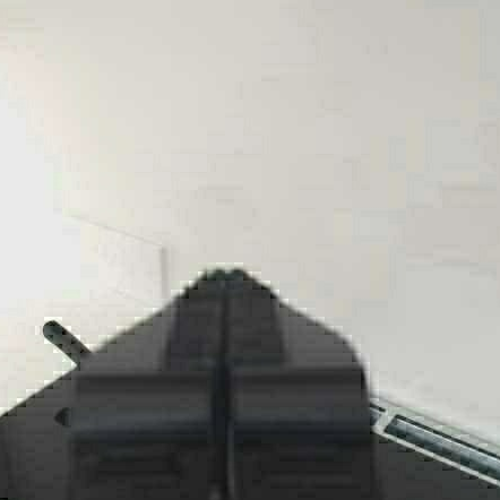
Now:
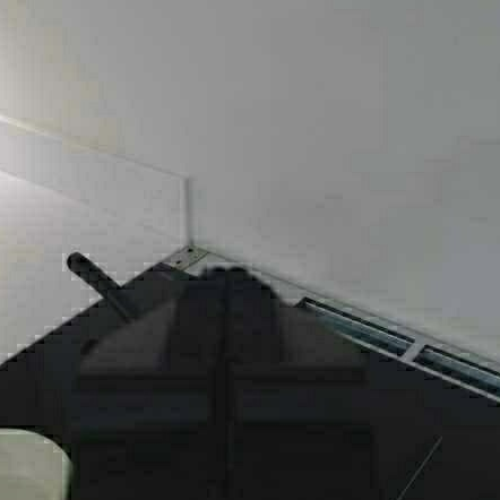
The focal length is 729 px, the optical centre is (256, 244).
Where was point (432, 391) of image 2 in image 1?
[406, 464]
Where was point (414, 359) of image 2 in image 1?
[386, 429]
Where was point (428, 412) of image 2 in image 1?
[402, 484]
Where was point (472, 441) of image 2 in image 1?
out of view
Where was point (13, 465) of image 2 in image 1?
out of view
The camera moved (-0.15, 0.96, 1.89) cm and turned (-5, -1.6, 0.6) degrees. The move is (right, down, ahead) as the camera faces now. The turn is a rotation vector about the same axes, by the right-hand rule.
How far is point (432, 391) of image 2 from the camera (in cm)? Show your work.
Match in image 1: (406, 464)
Lens distortion: small
Corrected for the turn = (406, 464) rotated by (5, 1.6, -0.6) degrees = (426, 396)
Parallax in x = 426 − 432 = -6 px, too small to triangulate
Estimated depth ≈ 78.8 cm
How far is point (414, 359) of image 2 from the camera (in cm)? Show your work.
Match in image 1: (386, 429)
Lens distortion: small
Corrected for the turn = (386, 429) rotated by (5, 1.6, -0.6) degrees = (406, 362)
Parallax in x = 406 − 414 = -8 px, too small to triangulate
Estimated depth ≈ 83.3 cm
